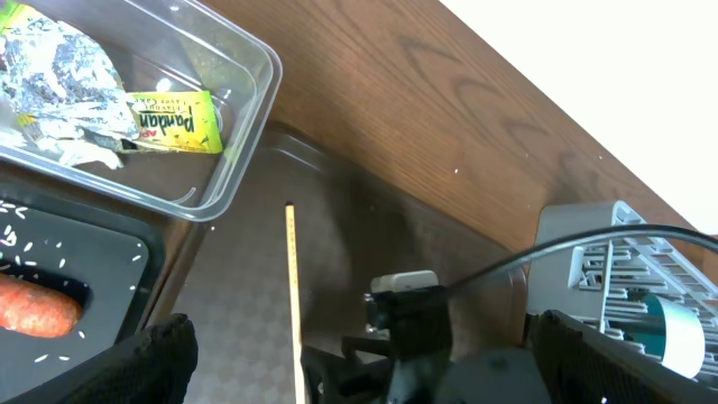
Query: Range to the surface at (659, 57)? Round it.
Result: ~48 cm
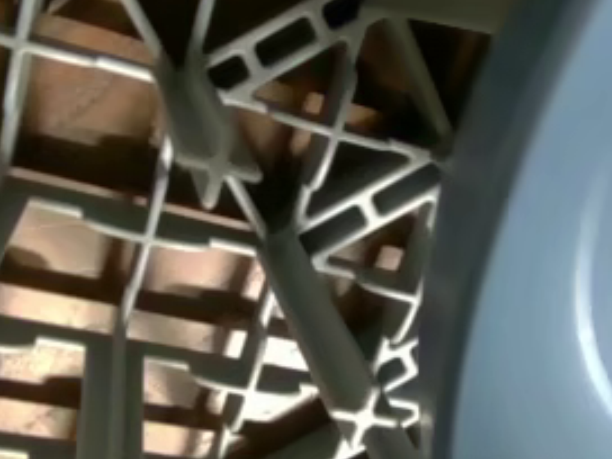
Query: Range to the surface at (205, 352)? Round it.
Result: ~22 cm
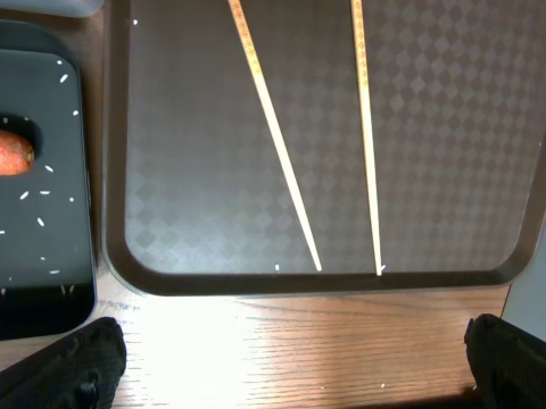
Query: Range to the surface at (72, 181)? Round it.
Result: ~26 cm
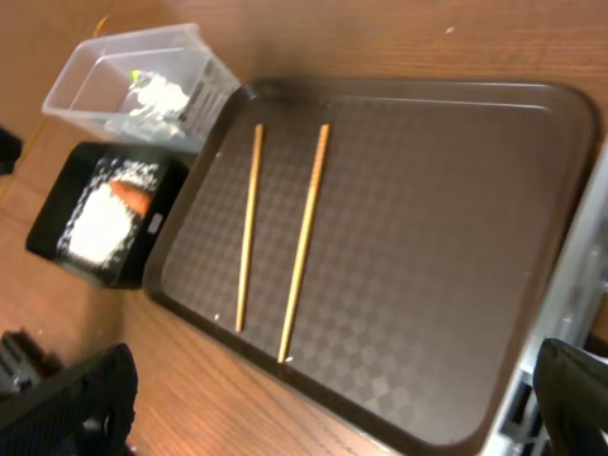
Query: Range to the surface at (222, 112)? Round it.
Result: ~52 cm
